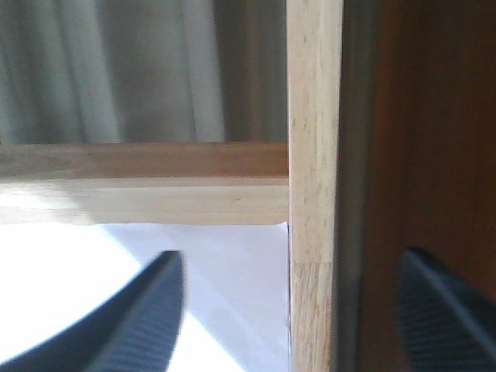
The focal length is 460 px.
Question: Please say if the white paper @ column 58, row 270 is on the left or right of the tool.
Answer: left

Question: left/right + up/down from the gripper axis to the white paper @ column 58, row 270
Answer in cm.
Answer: left: 16.1 centimeters; down: 11.3 centimeters

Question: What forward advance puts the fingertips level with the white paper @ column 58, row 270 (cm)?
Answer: about 17.6 centimeters

